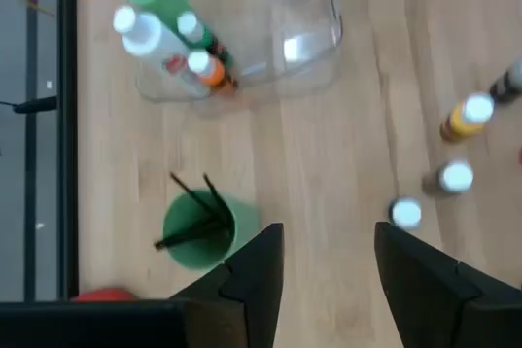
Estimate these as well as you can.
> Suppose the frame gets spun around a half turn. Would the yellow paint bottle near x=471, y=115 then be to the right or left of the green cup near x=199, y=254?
left
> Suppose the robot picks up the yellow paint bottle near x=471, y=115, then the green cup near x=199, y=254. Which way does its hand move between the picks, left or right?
left
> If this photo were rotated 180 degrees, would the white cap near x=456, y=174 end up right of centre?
no
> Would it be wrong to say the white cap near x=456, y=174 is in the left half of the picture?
yes
